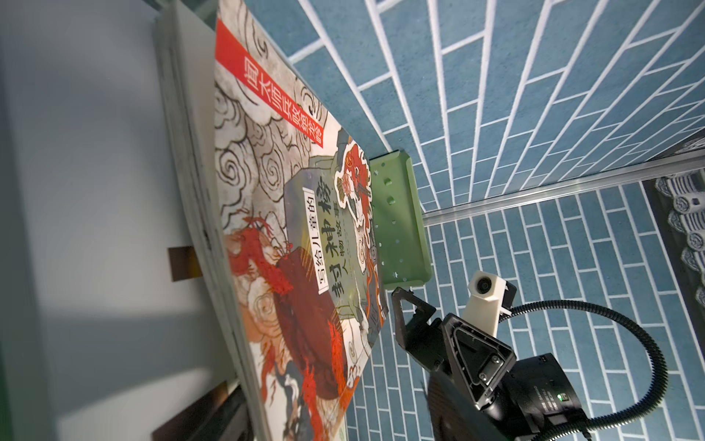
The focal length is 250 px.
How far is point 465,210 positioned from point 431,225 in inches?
4.21

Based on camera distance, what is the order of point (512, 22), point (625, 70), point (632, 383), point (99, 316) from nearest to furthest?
point (99, 316) → point (512, 22) → point (625, 70) → point (632, 383)

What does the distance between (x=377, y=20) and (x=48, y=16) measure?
0.20 meters

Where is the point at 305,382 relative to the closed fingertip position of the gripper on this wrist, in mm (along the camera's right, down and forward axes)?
(-18, 11, 16)

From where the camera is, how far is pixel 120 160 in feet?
0.25

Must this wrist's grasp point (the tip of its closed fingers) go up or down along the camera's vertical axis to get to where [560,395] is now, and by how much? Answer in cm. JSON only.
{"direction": "down", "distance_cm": 10.9}

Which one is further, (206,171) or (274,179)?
(274,179)

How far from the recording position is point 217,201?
0.269ft

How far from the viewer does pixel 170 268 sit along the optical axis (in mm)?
84

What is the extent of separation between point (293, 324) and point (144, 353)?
5.3 centimetres

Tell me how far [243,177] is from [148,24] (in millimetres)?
58

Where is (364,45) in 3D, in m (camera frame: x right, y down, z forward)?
(0.017, -0.155, 0.214)

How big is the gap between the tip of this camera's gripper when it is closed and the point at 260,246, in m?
0.06

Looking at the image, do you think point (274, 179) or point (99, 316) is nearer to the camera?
point (99, 316)

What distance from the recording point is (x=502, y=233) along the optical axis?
70.0 centimetres

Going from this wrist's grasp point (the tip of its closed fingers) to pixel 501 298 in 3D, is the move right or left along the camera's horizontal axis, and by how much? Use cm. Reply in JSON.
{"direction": "right", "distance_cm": 17.9}

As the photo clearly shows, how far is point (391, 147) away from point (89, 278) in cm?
37.6

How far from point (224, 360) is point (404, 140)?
0.35 meters

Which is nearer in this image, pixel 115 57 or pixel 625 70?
pixel 115 57

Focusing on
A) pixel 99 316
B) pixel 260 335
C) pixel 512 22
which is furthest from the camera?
pixel 512 22

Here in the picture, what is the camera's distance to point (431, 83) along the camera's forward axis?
0.866ft

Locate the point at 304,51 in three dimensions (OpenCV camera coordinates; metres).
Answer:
(-0.035, -0.150, 0.214)

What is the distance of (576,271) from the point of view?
62.1 cm

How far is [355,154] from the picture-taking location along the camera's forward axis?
0.783 ft

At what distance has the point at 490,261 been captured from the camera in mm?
705

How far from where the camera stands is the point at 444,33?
0.21 meters

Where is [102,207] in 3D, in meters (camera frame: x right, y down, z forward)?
(-0.069, -0.008, 0.071)
